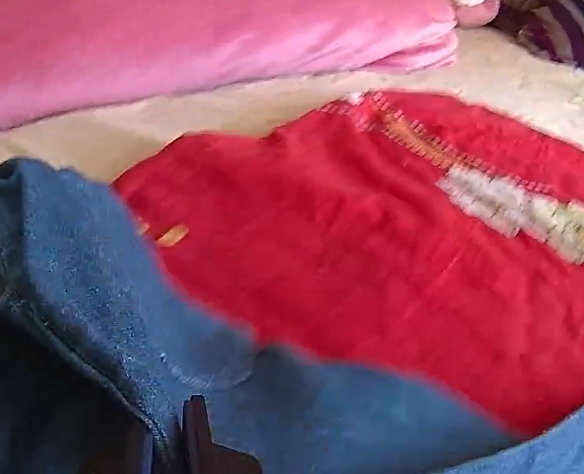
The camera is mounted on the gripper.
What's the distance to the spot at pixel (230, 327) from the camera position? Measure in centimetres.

23.7 centimetres

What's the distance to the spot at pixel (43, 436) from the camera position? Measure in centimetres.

17.8 centimetres

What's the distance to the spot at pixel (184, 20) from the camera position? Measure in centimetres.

62.2 centimetres

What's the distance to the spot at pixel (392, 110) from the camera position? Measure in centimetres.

57.1 centimetres

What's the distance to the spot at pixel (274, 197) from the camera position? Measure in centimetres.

36.1 centimetres

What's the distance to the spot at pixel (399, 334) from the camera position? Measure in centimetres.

26.7 centimetres

